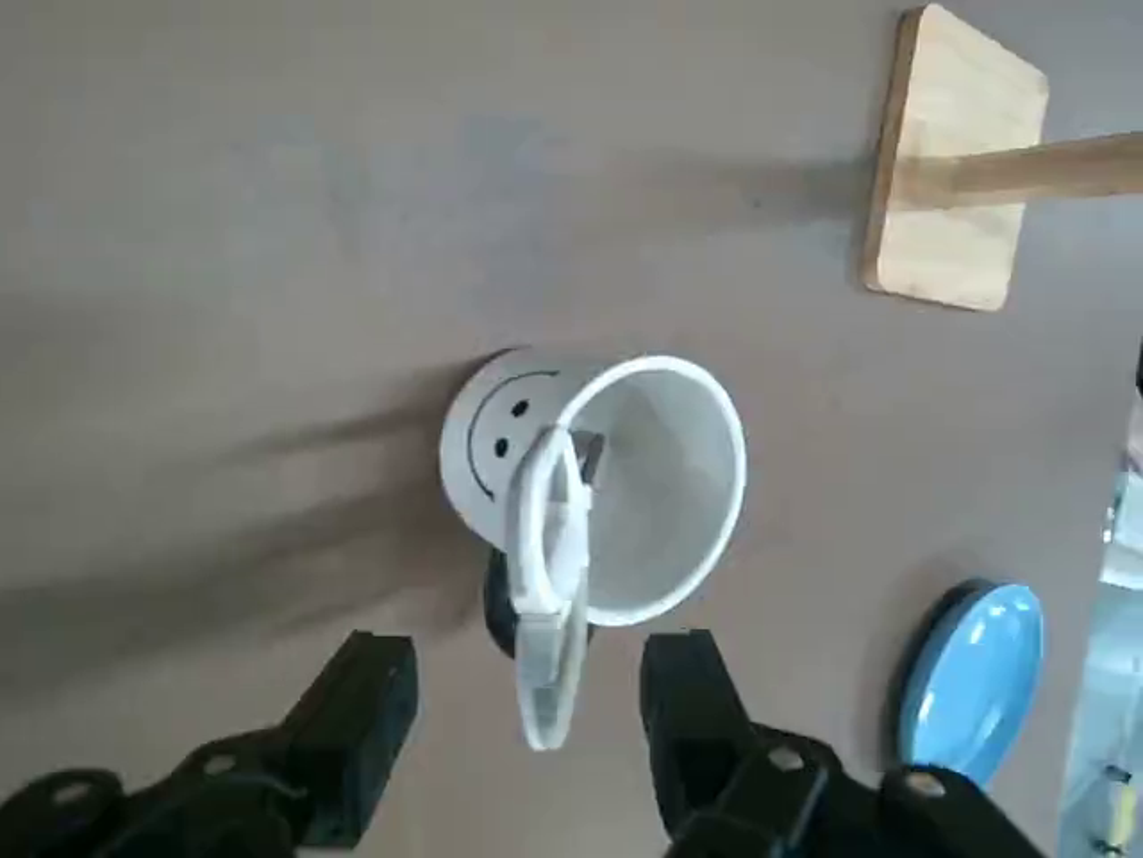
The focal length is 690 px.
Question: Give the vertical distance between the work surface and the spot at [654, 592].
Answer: 7.9 cm

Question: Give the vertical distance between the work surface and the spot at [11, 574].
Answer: 0.0 cm

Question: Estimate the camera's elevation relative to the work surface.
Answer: 26.4 cm

